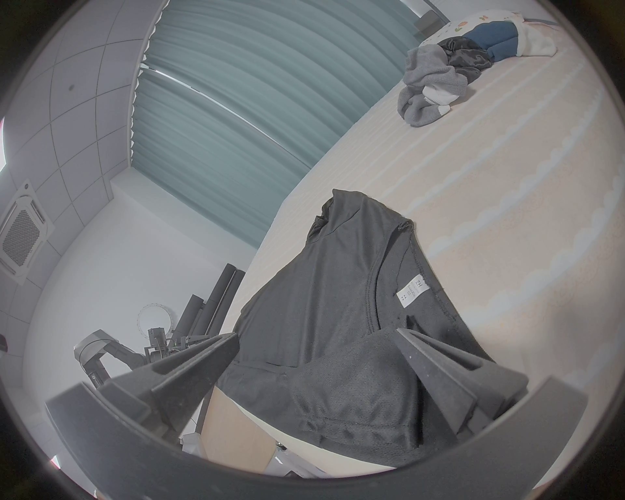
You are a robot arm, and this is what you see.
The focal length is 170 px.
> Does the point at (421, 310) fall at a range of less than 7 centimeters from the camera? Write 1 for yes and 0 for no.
0
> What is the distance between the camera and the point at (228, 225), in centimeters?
~242.4 centimeters
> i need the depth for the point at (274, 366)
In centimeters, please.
~23.6 centimeters
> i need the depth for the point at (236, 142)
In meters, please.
~1.500 meters
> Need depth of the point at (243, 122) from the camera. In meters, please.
~1.342 meters
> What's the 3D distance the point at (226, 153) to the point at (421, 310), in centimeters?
~213.1 centimeters
